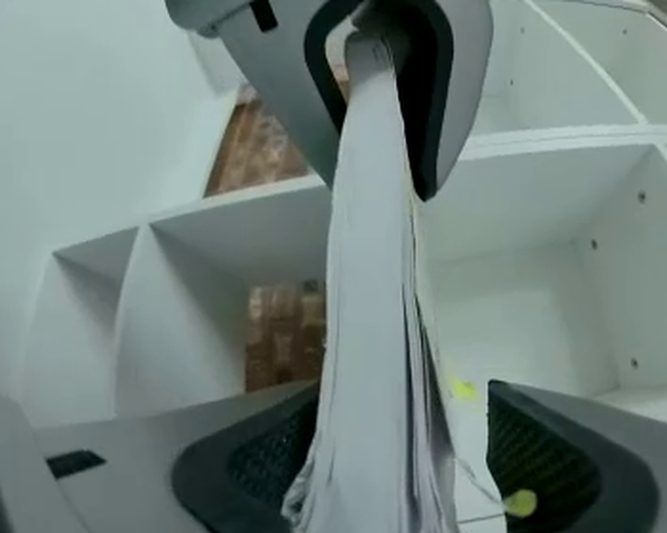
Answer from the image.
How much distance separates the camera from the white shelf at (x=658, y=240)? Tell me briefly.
About 18.2 cm.
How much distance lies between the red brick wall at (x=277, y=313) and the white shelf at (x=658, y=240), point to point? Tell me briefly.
I'd say 57.5 cm.
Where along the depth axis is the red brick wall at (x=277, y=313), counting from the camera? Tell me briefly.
Its depth is about 53.9 cm.
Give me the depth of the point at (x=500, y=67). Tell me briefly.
It's 45.9 cm away.
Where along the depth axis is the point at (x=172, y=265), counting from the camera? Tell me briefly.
36.7 cm or so.
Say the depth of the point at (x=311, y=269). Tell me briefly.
About 44.8 cm.
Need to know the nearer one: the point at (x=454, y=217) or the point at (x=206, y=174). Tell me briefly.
I'd say the point at (x=454, y=217).
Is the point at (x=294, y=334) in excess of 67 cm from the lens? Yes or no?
no
